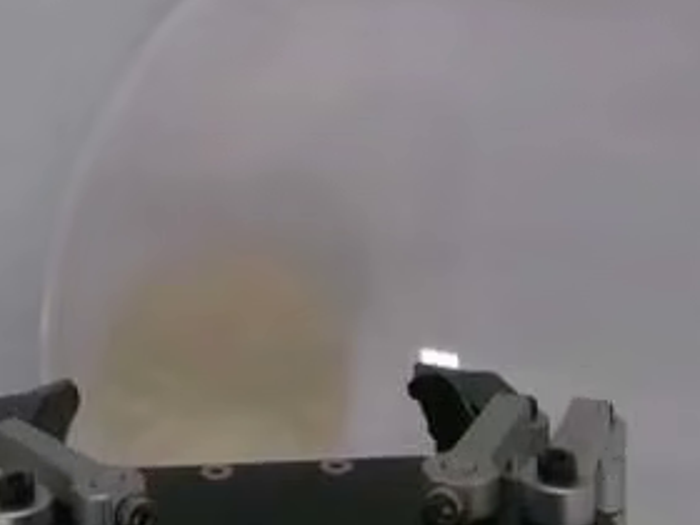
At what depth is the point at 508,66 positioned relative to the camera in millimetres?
275

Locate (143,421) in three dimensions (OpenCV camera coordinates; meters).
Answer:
(-0.068, 0.052, 0.267)

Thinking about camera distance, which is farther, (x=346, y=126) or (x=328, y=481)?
(x=346, y=126)

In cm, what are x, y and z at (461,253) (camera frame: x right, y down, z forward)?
(3.5, -0.3, 28.4)

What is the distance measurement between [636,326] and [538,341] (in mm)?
33

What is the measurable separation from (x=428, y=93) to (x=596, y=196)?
0.066m

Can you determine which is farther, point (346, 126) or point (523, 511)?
point (346, 126)

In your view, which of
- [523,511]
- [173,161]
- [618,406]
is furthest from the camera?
[618,406]

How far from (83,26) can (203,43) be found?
4.4 centimetres

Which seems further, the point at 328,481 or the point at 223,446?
the point at 223,446

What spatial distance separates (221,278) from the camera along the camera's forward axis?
267 mm

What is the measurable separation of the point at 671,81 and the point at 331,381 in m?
0.148

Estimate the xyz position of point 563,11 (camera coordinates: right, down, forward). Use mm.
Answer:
(67, -81, 274)

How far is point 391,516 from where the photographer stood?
156mm

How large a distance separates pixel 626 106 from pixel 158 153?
153 mm

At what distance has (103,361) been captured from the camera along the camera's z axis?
0.260 meters

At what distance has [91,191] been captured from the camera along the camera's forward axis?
248 millimetres

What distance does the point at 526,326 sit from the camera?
0.291 metres

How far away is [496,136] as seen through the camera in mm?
279

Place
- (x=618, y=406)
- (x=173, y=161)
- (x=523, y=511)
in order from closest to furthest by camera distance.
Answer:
1. (x=523, y=511)
2. (x=173, y=161)
3. (x=618, y=406)

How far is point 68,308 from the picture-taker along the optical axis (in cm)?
25.3

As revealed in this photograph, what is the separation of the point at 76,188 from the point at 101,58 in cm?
4.7

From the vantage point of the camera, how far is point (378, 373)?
0.930 feet
